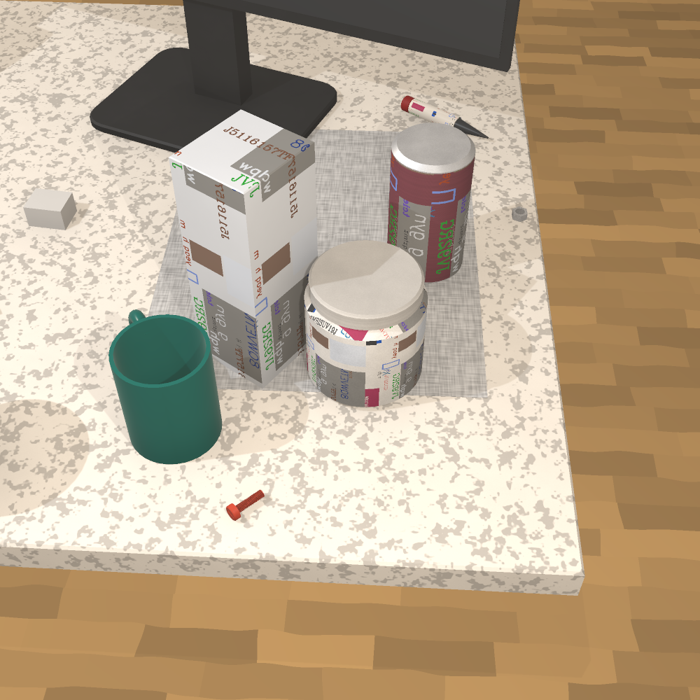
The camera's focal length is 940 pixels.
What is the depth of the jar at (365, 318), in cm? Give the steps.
Actual span ≈ 12.3 cm
Edge pixels: (365, 240), (365, 407)
Span in pixels = 407 - 240 = 167 px
Distance = focal length × actual span / span in pixels = 940 × 12.3 / 167 = 69.2 cm
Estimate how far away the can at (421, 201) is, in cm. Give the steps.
Actual span ≈ 6.3 cm
Edge pixels: (389, 199), (468, 205)
Span in pixels = √((468 - 389)² + (205 - 199)²) = 79 px
Distance = focal length × actual span / span in pixels = 940 × 6.3 / 79 = 75.0 cm
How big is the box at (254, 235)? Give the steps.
Actual span ≈ 20.0 cm
Edge pixels: (235, 113), (277, 374)
Span in pixels = √((277 - 235)² + (374 - 113)²) = 264 px
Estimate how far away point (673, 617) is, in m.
1.324
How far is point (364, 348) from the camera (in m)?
0.656
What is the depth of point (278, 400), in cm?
71.4
